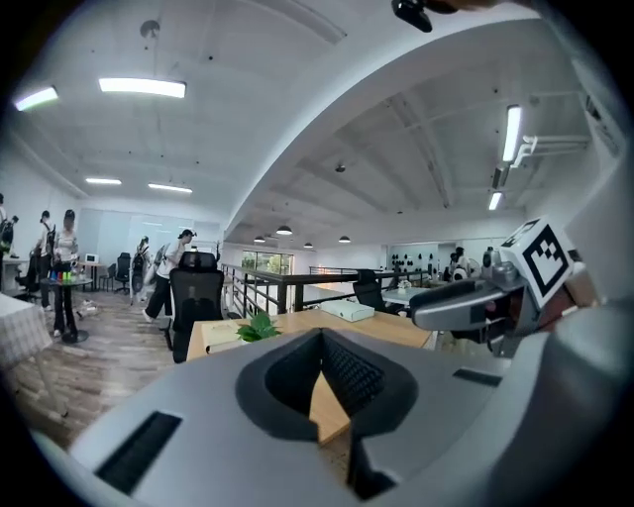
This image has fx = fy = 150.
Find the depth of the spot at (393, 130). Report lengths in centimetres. Around 207.0 cm.
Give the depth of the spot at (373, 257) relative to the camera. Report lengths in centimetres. Around 631.7 cm.
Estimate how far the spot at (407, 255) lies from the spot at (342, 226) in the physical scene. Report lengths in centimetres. Around 343.7 cm.
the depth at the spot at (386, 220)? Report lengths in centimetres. Around 590.3 cm.
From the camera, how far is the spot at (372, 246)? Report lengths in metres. Around 6.418 m.
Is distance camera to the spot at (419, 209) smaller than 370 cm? No.
